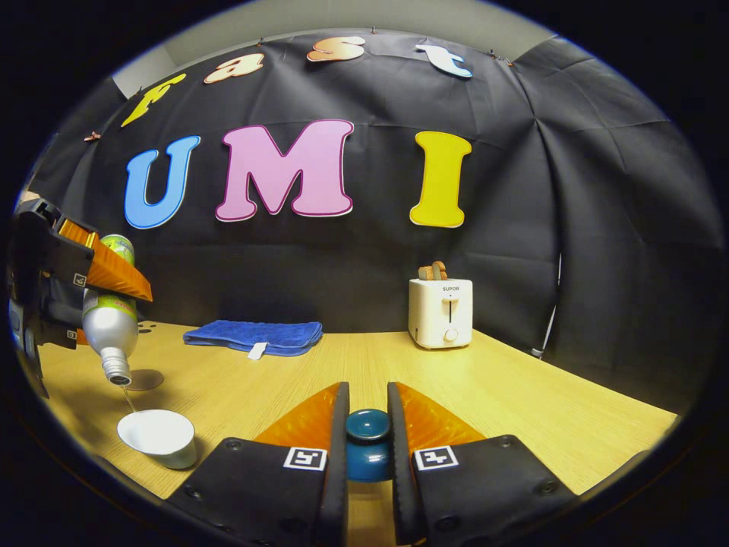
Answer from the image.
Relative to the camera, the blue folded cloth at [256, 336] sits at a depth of 56.5 cm.
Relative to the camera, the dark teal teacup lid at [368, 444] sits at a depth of 8.3 cm.
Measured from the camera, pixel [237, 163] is 53.6 cm away.
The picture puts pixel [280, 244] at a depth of 61.5 cm.
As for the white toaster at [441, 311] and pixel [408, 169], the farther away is pixel [408, 169].
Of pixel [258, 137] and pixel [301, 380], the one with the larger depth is pixel [258, 137].
